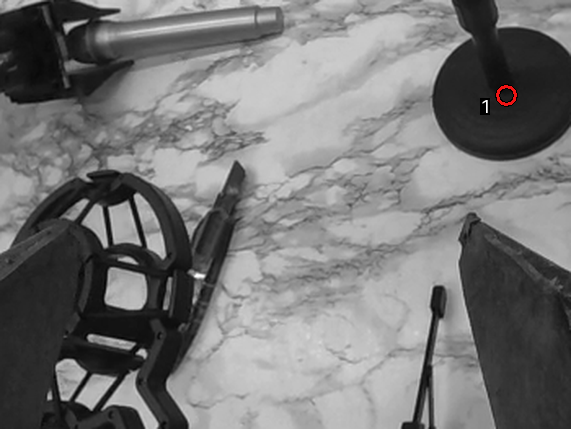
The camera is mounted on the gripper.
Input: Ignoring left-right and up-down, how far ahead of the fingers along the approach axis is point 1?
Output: 26 cm
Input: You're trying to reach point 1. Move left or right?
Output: right
